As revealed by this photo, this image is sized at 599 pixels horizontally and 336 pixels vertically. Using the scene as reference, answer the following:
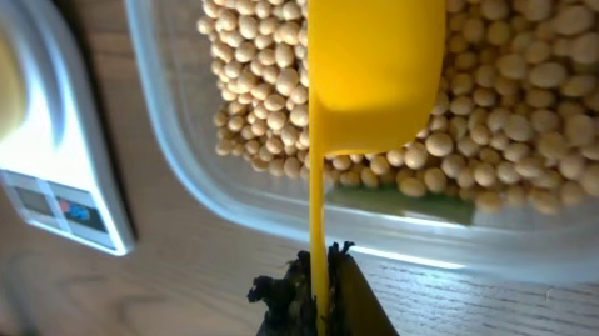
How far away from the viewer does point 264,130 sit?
15.1 centimetres

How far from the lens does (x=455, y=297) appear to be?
19.8cm

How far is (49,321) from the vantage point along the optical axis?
0.51m

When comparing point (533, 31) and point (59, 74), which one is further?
point (59, 74)

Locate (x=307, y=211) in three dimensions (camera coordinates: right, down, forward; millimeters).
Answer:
(3, 14, 136)

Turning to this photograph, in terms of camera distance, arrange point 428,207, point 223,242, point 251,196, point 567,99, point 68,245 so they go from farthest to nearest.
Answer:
point 68,245
point 223,242
point 251,196
point 428,207
point 567,99

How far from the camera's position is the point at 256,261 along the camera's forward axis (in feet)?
0.87

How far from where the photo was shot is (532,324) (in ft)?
0.60

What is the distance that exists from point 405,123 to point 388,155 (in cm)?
2.7

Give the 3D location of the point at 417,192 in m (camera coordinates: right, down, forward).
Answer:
(0.036, 0.007, 0.123)

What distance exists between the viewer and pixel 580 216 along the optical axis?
9.7cm

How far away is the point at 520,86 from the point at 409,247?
53 millimetres

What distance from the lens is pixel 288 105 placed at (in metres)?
0.14

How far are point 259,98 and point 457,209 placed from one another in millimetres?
77

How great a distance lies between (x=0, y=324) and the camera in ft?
2.04

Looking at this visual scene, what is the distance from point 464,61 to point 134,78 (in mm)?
215

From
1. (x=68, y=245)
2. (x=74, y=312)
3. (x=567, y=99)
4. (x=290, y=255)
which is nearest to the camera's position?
(x=567, y=99)

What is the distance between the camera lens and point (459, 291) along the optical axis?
0.644ft

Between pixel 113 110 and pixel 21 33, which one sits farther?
pixel 113 110

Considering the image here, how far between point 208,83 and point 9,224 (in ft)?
1.42

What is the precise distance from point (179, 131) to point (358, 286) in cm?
10.0

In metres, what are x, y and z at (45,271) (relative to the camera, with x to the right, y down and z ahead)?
(-0.278, 0.114, 0.458)

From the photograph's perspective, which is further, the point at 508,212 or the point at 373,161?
the point at 373,161
